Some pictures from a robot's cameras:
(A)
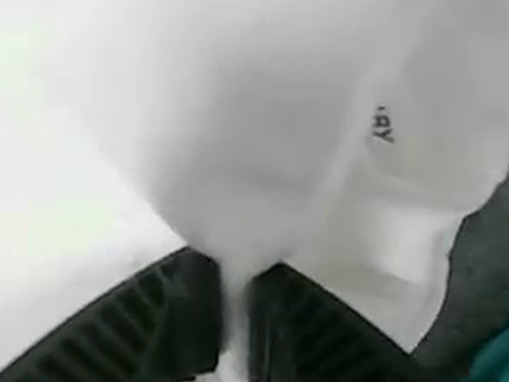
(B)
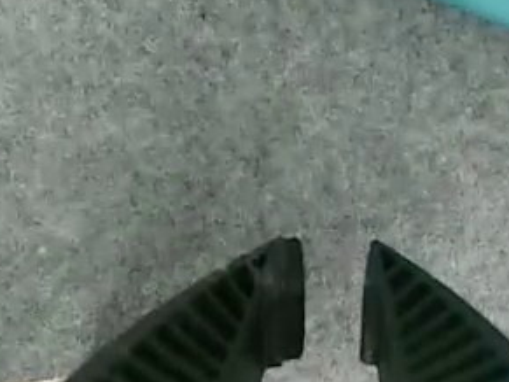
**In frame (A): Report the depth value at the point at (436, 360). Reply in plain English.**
The camera is 7.3 in from the point at (436, 360).

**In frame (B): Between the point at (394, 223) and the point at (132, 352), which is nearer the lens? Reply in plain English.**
The point at (132, 352), it seems.

